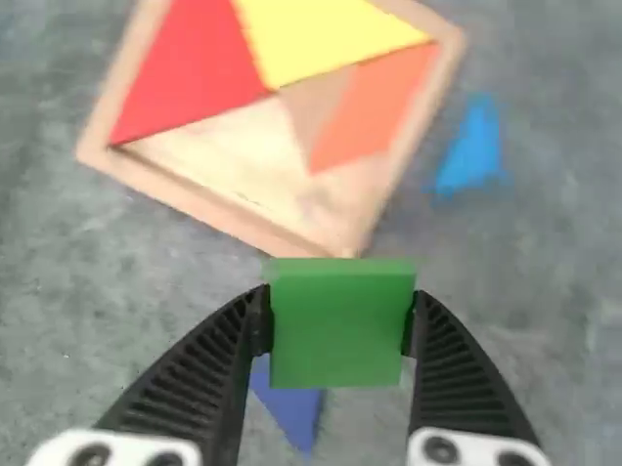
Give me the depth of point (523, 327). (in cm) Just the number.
21.7

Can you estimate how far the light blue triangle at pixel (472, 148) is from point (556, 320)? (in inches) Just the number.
3.8

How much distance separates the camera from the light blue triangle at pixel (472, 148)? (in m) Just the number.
0.193

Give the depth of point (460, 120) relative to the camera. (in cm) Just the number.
19.9

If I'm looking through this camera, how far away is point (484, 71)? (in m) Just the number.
0.196

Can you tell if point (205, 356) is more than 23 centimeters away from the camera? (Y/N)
N

